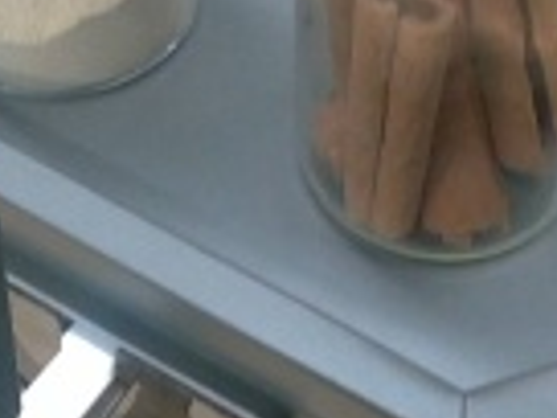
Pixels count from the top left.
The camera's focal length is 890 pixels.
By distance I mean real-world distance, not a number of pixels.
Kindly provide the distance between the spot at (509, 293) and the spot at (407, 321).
0.8 in
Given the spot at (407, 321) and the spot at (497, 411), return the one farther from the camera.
The spot at (407, 321)
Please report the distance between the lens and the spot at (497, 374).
6.2 in
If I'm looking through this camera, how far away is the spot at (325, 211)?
6.8 in
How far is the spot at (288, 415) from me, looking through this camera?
6.2 in
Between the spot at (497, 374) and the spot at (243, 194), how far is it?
2.3 in
